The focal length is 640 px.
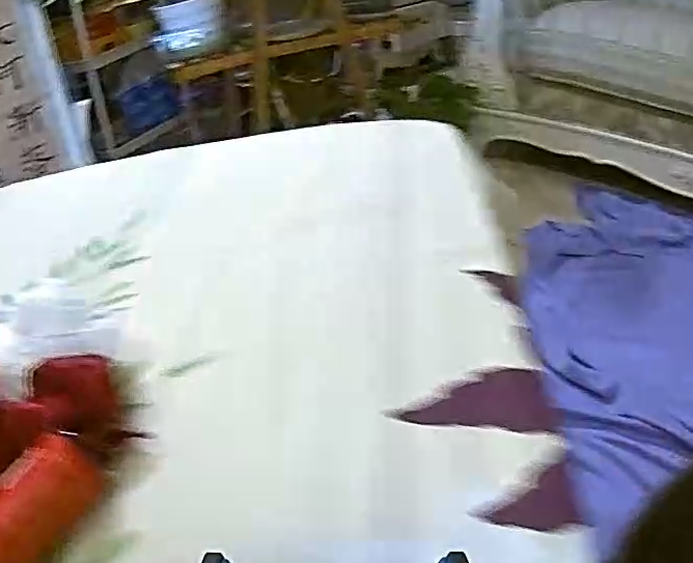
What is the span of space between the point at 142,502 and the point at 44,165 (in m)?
1.171

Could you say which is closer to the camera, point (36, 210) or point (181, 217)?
point (181, 217)

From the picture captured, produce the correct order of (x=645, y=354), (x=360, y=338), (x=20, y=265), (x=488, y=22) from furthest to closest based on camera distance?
(x=488, y=22)
(x=645, y=354)
(x=20, y=265)
(x=360, y=338)

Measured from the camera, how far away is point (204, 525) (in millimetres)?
162

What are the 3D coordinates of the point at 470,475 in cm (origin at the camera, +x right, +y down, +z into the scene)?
(3.4, 5.1, 16.5)

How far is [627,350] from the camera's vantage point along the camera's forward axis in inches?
43.04

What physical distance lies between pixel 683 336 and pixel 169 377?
1.136 m

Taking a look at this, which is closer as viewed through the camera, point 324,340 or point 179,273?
point 324,340

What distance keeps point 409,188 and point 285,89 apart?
1.234 metres

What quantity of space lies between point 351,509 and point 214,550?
38 mm

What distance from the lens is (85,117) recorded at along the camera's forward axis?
1.207 meters

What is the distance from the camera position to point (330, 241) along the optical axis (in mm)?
280

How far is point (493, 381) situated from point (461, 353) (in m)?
0.017

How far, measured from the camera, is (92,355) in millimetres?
195

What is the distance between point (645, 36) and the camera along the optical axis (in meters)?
1.348

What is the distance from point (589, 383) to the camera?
40.79 inches

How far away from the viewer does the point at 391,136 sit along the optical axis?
0.379m

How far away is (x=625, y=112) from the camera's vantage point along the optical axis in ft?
4.797

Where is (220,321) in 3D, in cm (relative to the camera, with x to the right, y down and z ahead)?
(-4.8, 1.5, 24.0)

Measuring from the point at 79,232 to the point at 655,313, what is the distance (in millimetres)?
1132

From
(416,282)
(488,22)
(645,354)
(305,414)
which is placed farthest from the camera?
(488,22)

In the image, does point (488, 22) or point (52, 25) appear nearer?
point (52, 25)

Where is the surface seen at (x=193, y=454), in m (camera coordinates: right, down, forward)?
(-0.046, 0.051, 0.184)
